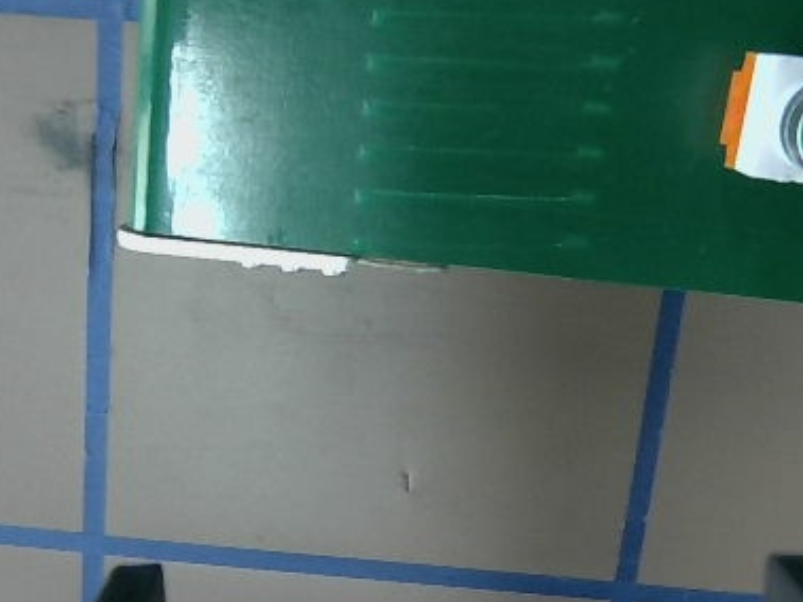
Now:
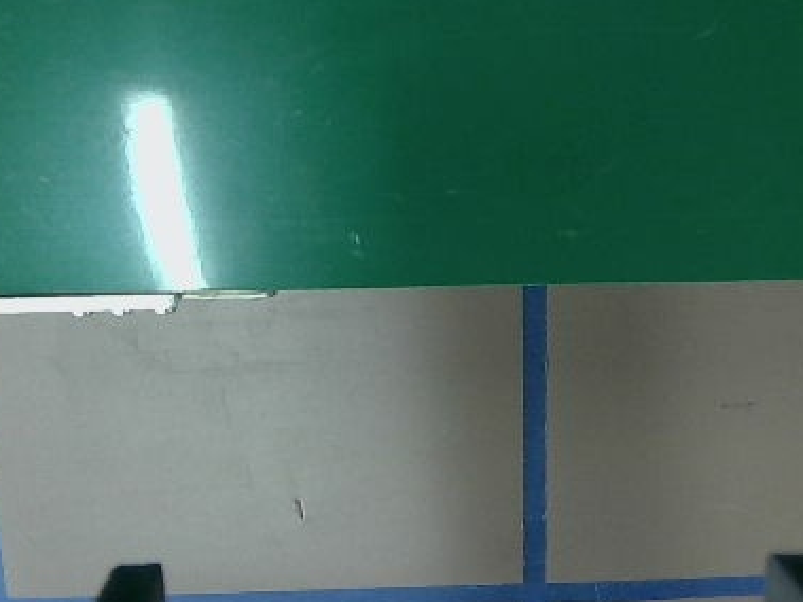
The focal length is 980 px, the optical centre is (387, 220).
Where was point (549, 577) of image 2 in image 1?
[641, 578]
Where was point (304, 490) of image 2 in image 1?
[414, 464]
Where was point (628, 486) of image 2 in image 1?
[732, 498]
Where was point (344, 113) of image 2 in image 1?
[548, 98]
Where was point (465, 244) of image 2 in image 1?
[645, 242]
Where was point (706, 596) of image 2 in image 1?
out of view
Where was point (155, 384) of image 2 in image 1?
[285, 342]
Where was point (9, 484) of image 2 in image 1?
[124, 423]
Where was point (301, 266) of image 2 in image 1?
[482, 243]
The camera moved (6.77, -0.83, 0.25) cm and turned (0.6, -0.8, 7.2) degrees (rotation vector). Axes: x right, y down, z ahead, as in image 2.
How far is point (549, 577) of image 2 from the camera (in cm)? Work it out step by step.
Match in image 1: (641, 578)
Lens distortion: small
Without the rotation = (641, 578) rotated by (-0.6, 0.8, -7.2) degrees = (701, 555)
Parallax in x = 701 - 549 = 152 px
Pixels from centre = 701 - 387 = 314 px
Depth = (focal length * move right - pixels from centre * move ahead) / parallax = (980 * 6.77 - 314 * 0.25) / 152 = (6634.6 - 78.5) / 152 = 6556.1 / 152 = 43.1 cm
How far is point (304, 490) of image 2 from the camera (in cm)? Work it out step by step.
Match in image 1: (414, 464)
Lens distortion: small
Without the rotation = (414, 464) rotated by (-0.6, 0.8, -7.2) degrees = (459, 469)
Parallax in x = 459 - 304 = 155 px
Pixels from centre = 459 - 387 = 72 px
Depth = (focal length * move right - pixels from centre * move ahead) / parallax = (980 * 6.77 - 72 * 0.25) / 155 = (6634.6 - 18) / 155 = 6616.6 / 155 = 42.7 cm
